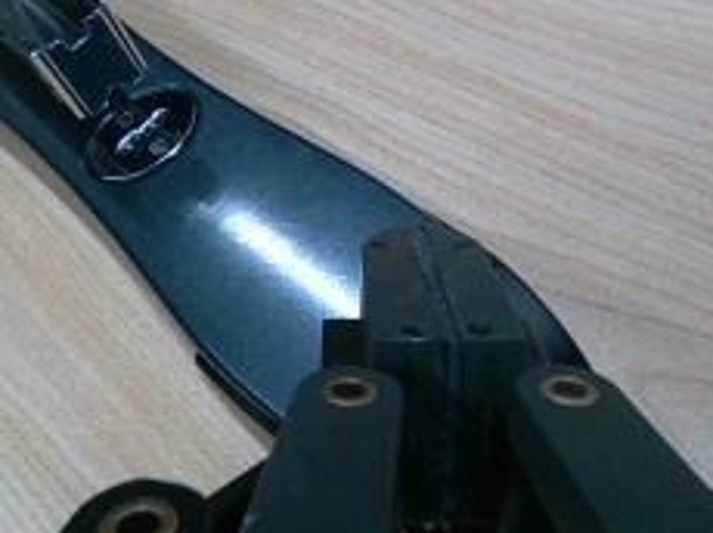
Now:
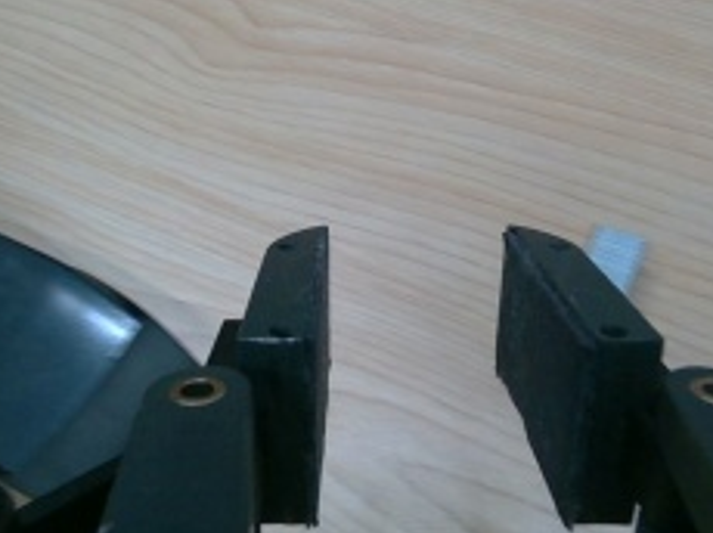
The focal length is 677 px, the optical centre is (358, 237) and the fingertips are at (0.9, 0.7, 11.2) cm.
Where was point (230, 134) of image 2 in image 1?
[563, 26]
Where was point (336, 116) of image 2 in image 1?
out of view
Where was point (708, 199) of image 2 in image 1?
out of view
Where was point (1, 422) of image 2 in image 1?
[274, 357]
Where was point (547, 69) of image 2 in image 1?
out of view
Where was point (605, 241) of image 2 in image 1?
out of view
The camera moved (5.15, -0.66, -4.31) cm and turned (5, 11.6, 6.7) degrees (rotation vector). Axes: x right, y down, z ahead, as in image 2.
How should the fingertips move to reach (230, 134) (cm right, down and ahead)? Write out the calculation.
Match in image 1: (563, 26)
Lens distortion: small
Corrected for the turn = (563, 26) rotated by (-5, -11.6, -6.7) degrees = (397, 82)
Parallax in x = 397 - 230 = 167 px
Pixels from centre = 397 - 358 = 39 px
Depth = (focal length · move right - pixels from centre · move ahead) / parallax = (677 · 5.15 - 39 · (-4.31)) / 167 = (3486.55 - (-168.09)) / 167 = 3654.64 / 167 = 21.9 cm
Right of the camera = (x - centre x) · depth / focal length = (230 - 358) · 21.9 / 677 = -4.1 cm
Down from the camera = (y - centre y) · depth / focal length = (134 - 237) · 21.9 / 677 = -3.3 cm
Offset = (right, down, depth) - fingertips = (-4.1, -3.3, 21.9) - (0.9, 0.7, 11.2) = (-5.0, -4.0, 10.7) cm
Between the fingers? no
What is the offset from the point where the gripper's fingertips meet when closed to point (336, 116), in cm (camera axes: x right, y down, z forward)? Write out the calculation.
Match in image 1: out of view, so can't triangulate
Depth by eye ≈ 21.7 cm
Right of the camera = (x - centre x) · depth / focal length = (336 - 358) · 21.7 / 677 = -0.7 cm
Down from the camera = (y - centre y) · depth / focal length = (116 - 237) · 21.7 / 677 = -3.9 cm
Offset = (right, down, depth) - fingertips = (-0.7, -3.9, 21.7) - (0.9, 0.7, 11.2) = (-1.6, -4.6, 10.5) cm
Between the fingers? no
